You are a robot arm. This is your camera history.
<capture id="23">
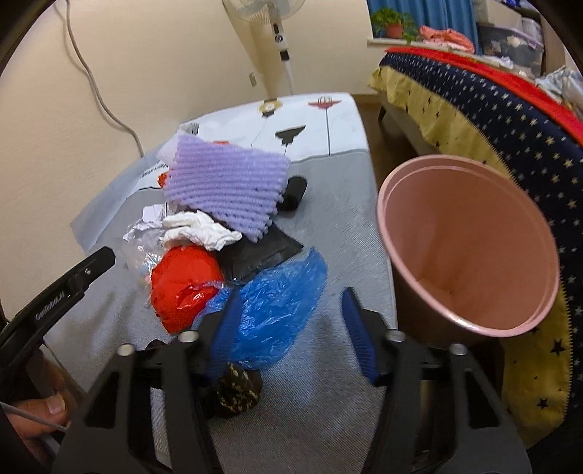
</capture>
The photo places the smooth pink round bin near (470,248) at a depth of 29.3cm.
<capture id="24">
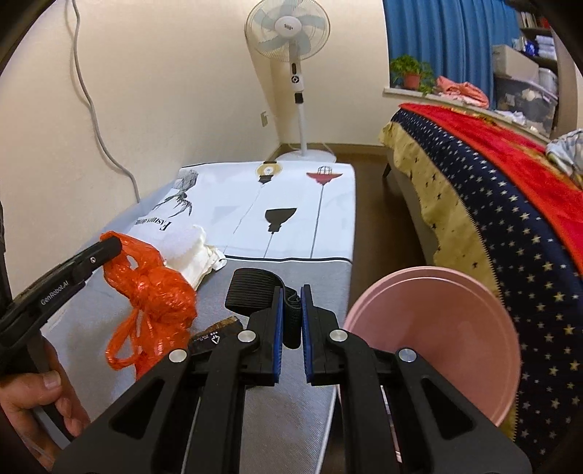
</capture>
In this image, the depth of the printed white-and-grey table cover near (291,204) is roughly 40.4cm.
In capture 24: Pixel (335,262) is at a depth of 28.3cm.
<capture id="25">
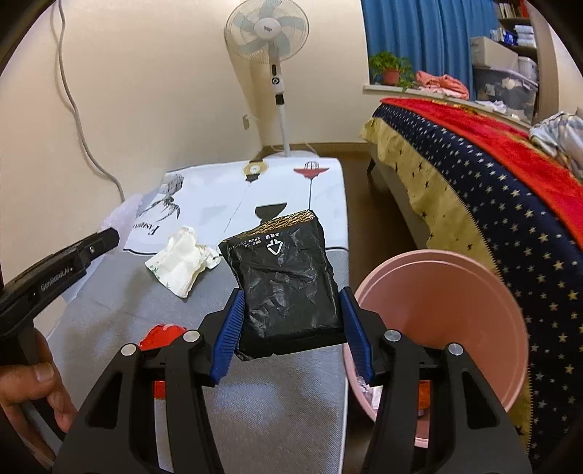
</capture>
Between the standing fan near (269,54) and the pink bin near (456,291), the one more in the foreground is the pink bin.
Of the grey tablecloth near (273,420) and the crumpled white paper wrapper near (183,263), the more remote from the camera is the crumpled white paper wrapper.
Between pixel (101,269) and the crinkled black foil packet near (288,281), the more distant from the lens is pixel (101,269).
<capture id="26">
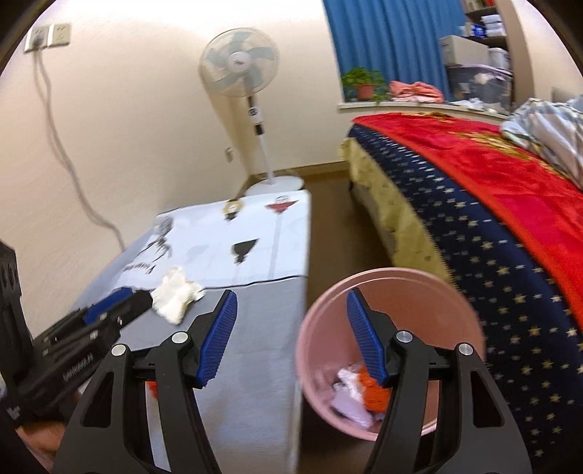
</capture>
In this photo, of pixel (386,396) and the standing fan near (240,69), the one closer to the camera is pixel (386,396).
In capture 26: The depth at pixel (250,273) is 37.5cm.
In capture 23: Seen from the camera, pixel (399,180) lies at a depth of 24.5cm.
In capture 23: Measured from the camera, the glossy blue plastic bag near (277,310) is 12.0cm away.
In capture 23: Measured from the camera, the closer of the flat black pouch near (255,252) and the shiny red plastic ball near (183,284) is the shiny red plastic ball.
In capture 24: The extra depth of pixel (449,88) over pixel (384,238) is 17.8cm.
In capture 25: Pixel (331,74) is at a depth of 113.4cm.
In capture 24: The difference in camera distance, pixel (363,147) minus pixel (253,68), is 47.1cm.
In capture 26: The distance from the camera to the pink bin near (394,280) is 32.0cm.
